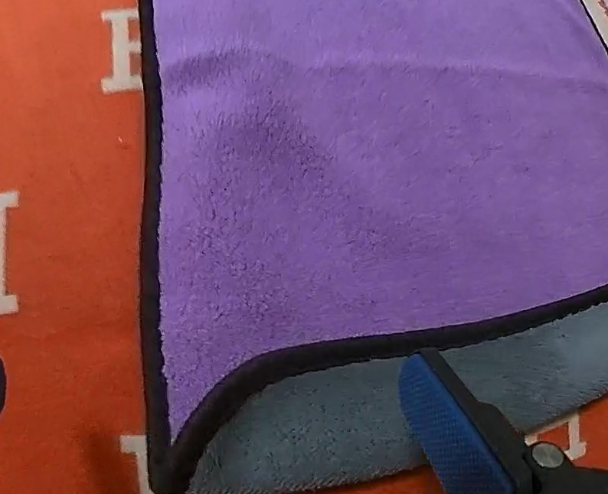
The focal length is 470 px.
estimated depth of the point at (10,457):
12.5 cm.
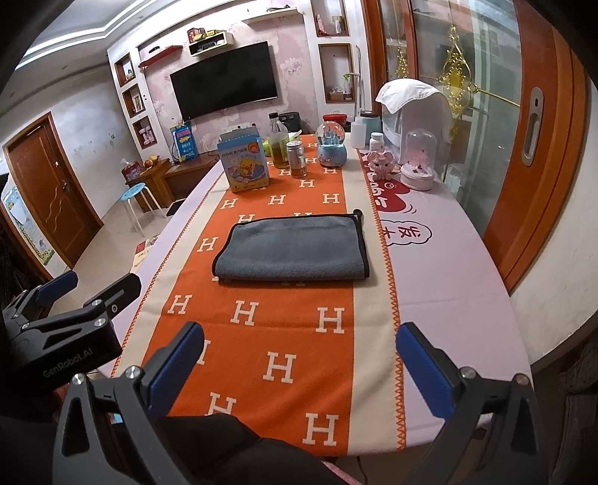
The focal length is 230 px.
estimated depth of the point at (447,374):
6.8 cm.
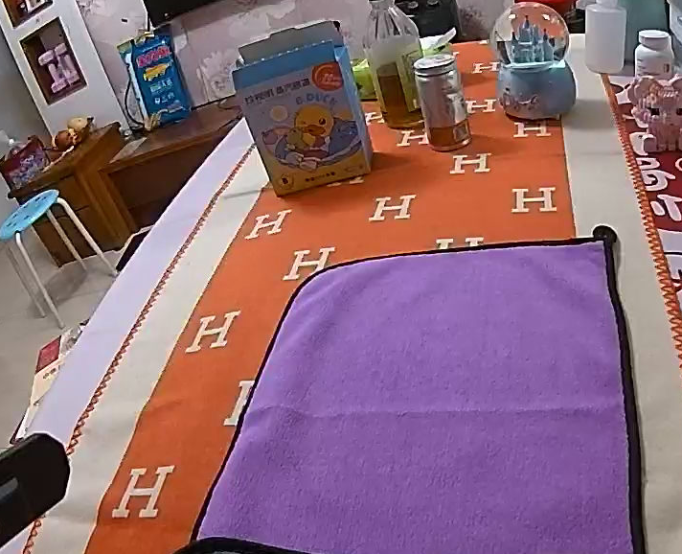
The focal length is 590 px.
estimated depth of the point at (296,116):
66.7 cm.
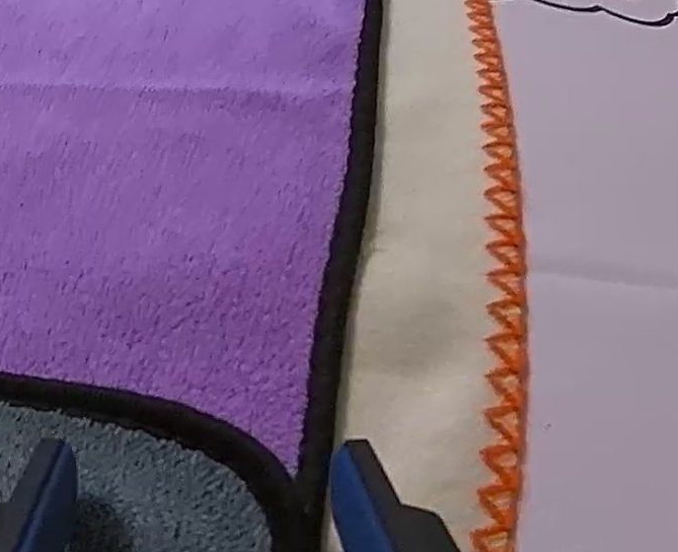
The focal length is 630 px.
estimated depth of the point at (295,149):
18.6 cm.
